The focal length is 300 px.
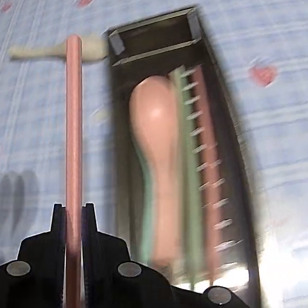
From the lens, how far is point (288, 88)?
0.242 metres

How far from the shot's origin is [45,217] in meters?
0.241

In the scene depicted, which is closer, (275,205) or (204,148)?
(275,205)

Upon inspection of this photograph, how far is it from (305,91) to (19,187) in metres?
0.281

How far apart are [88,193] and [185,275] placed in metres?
0.106

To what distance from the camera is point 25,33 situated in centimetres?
37.5

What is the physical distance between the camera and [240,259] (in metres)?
0.194

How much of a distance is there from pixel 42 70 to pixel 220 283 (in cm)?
29.9

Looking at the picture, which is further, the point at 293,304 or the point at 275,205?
the point at 275,205

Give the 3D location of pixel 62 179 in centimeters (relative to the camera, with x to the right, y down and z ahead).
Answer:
(-8.1, 2.3, 25.5)

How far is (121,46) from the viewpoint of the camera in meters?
0.279

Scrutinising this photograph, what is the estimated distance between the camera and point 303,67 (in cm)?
24.7

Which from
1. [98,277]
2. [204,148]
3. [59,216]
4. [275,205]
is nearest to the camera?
[98,277]

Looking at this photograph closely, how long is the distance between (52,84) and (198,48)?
0.166 meters

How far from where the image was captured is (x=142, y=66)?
0.289 metres

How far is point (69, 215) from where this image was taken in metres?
0.118

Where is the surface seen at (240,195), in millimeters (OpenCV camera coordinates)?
(66, 30, 212)
